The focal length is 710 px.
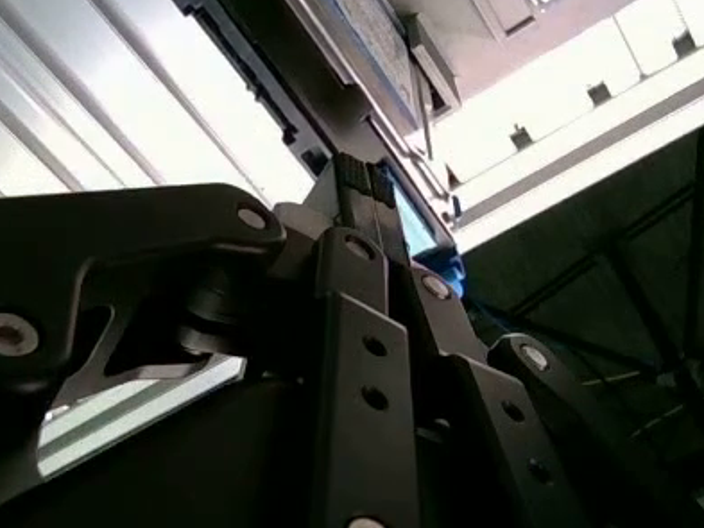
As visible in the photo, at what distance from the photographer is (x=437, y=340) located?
112mm

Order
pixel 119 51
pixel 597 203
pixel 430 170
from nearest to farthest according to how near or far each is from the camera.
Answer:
1. pixel 430 170
2. pixel 119 51
3. pixel 597 203

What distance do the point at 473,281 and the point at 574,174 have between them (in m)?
1.020

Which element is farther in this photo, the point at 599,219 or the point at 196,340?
the point at 599,219

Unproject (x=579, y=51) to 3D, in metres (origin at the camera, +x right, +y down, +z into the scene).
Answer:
(0.102, -0.096, 0.322)

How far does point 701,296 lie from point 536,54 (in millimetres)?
1248

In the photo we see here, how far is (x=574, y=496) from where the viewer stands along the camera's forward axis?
0.086m

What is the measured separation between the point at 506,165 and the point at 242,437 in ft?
0.967

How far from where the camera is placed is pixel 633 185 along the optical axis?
1247 mm

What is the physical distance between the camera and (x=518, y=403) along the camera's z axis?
100 mm

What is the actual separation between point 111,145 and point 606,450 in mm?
299

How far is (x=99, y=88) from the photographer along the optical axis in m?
0.329

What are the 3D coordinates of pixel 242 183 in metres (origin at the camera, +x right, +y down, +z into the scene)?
(-0.056, -0.041, 0.359)

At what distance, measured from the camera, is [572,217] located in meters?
1.282

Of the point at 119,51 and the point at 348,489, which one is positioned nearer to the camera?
the point at 348,489

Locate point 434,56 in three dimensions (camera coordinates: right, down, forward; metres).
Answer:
(0.033, -0.085, 0.290)

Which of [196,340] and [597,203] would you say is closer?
[196,340]

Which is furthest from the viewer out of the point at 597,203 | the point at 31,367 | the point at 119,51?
the point at 597,203

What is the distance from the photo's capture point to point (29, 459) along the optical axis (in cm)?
7.2

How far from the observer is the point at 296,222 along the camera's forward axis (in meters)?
0.134

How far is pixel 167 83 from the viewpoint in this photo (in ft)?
1.078

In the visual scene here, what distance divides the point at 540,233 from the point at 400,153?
1165 millimetres

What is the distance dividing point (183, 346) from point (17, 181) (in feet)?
0.973
